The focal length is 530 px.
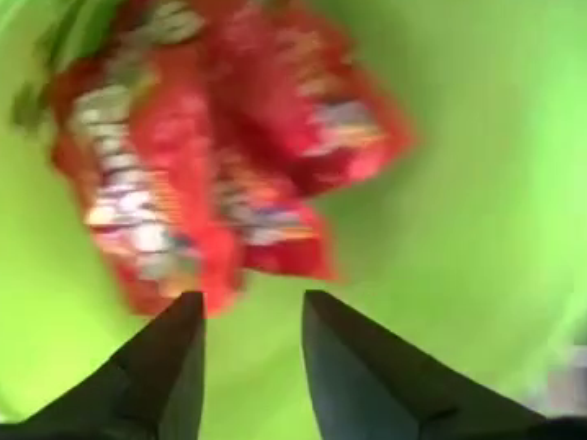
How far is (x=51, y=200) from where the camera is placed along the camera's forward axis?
13.6cm

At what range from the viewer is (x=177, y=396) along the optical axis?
0.217 feet

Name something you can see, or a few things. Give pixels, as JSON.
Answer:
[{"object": "lime green bucket", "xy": [502, 156]}]

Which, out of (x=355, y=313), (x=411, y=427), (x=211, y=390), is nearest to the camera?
(x=411, y=427)

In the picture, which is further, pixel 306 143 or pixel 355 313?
pixel 306 143

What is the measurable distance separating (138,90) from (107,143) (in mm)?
16

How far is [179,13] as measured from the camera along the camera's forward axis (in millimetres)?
131

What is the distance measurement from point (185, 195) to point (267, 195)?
21 millimetres

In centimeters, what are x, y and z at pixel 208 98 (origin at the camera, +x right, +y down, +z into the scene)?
(-2.1, -3.0, 13.1)

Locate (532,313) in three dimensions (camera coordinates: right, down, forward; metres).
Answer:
(0.055, 0.022, 0.134)

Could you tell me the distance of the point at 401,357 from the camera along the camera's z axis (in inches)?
3.05

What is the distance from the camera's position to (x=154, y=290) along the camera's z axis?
0.146 meters

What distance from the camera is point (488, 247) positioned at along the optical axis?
14.3 centimetres

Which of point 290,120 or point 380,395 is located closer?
point 380,395

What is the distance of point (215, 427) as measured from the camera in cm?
14.2

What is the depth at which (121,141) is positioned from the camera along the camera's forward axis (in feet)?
0.432

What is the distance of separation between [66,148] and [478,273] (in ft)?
0.370

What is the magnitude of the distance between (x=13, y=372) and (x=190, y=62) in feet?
0.277
